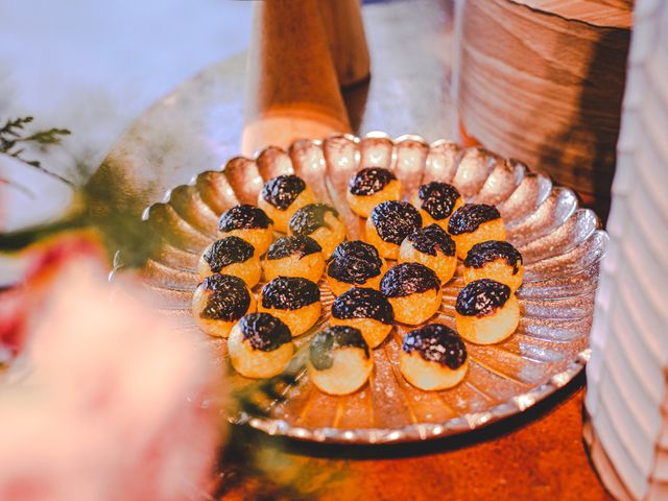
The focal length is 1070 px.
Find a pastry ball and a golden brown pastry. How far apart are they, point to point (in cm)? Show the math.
Pastry ball: pixel (339, 360), depth: about 57.2 cm
Golden brown pastry: pixel (433, 357), depth: about 57.0 cm
Difference across the image: about 5.0 cm
Depth difference = 57.2 - 57.0 = 0.2 cm
Distance = sqrt(difference across the image^2 + depth difference^2) = sqrt(5.0^2 + 0.2^2) = 5.0 cm
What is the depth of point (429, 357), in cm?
56.9
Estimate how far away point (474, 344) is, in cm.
61.0
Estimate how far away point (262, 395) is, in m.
0.580
